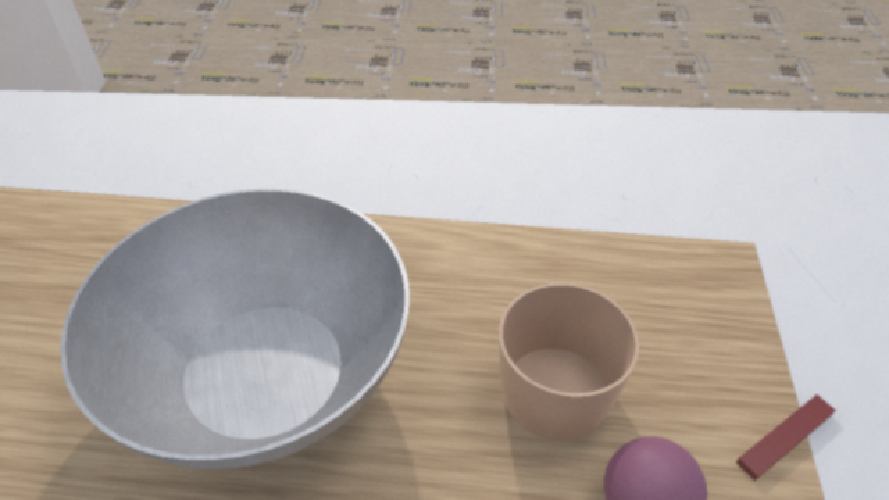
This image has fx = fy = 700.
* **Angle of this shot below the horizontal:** 47°
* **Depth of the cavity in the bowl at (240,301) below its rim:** 5.5 centimetres
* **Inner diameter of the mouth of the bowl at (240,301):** 14.9 centimetres
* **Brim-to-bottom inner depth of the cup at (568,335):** 4.7 centimetres
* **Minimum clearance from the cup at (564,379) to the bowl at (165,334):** 4.3 centimetres
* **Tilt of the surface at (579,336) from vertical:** 8°
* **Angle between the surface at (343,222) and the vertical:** 16°
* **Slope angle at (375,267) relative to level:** 63°
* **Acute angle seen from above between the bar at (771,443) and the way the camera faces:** 55°
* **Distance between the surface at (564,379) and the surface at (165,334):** 20.6 centimetres
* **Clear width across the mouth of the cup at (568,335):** 6.0 centimetres
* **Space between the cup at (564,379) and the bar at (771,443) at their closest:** 6.1 centimetres
